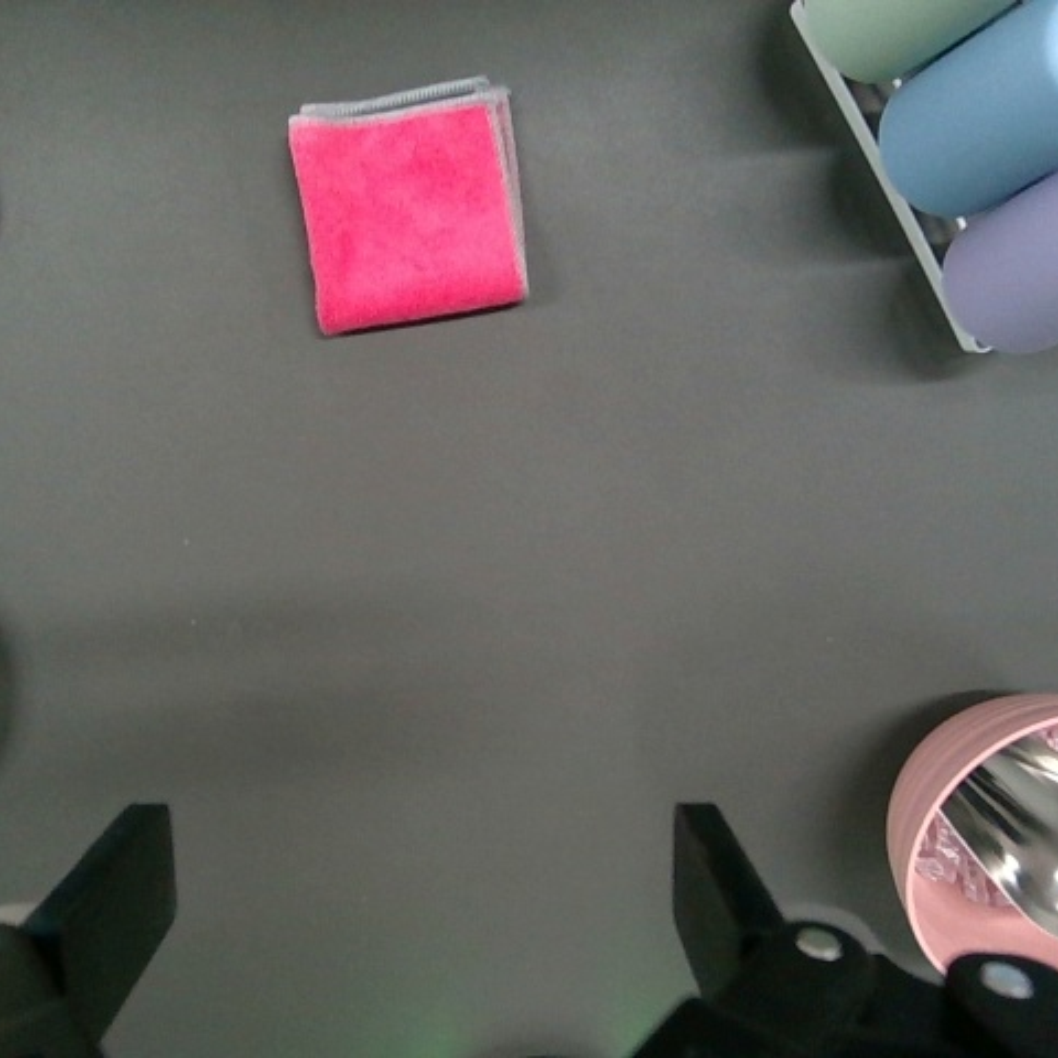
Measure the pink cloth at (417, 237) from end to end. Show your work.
True size ≈ 12.1 cm
Edges: (395, 95), (430, 315)
Apparent size = √((430 - 395)² + (315 - 95)²) = 223 px
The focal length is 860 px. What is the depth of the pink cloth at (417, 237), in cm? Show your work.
Depth = focal length · true size / apparent size = 860 · 12.1 / 223 = 46.7 cm
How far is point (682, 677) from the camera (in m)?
0.55
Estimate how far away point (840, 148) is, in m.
0.48
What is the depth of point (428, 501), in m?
0.53
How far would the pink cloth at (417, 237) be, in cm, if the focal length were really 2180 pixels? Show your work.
Depth = focal length · true size / apparent size = 2180 · 12.1 / 223 = 118.3 cm
